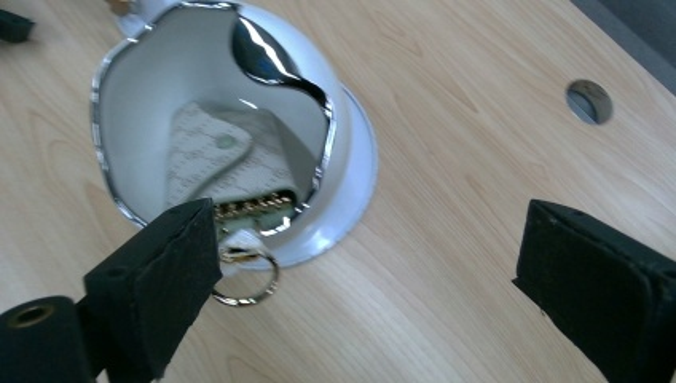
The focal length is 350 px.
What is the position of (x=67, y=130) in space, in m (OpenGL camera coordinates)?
(-0.195, 0.044, -0.249)

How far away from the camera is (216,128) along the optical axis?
7.70 inches

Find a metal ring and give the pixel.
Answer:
(246, 302)

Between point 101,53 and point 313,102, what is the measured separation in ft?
0.709

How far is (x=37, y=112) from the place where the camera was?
0.819 feet

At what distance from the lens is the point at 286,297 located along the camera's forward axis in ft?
0.788

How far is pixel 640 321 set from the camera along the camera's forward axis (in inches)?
2.39

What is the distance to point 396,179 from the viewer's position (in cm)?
27.8

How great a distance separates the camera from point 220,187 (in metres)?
0.164

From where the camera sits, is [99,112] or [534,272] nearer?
[534,272]

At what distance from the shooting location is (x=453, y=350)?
246mm

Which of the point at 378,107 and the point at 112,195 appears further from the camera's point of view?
the point at 378,107

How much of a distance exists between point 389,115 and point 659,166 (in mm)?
262

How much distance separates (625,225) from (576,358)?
125 mm

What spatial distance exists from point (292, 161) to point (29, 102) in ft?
0.721

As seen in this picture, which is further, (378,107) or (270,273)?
(378,107)

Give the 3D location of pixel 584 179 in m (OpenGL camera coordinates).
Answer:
(0.219, 0.010, -0.305)

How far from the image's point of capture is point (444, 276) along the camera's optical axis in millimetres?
260
